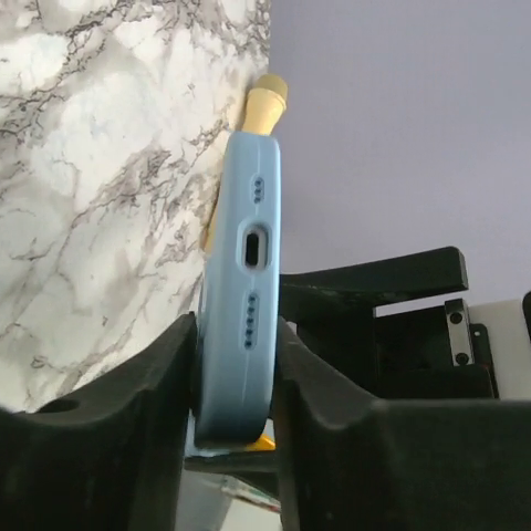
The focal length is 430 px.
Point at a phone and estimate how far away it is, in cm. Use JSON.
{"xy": [238, 310], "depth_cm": 9.7}
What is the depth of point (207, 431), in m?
0.097
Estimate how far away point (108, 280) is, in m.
0.326
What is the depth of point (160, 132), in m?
0.355
